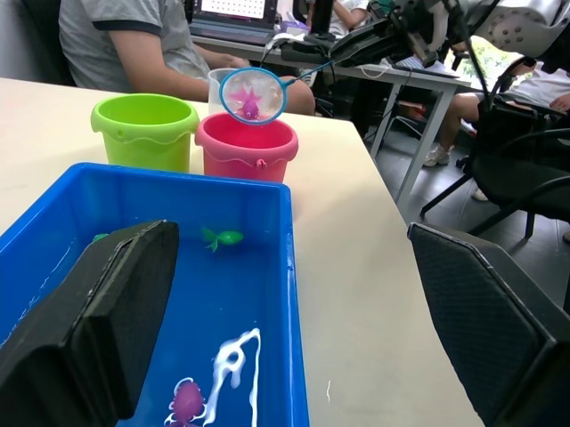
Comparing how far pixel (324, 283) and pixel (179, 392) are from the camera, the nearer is pixel (179, 392).
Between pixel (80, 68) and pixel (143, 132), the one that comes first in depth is pixel (143, 132).
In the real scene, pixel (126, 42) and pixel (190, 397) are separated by 868 millimeters, point to point.
